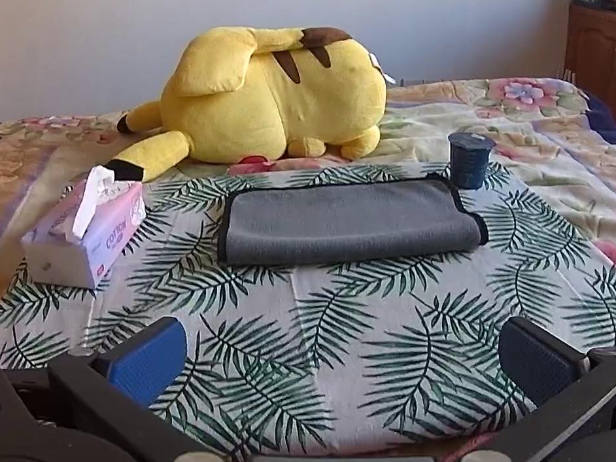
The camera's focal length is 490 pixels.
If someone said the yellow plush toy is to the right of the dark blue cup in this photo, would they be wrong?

yes

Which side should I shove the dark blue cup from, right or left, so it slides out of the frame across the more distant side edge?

right

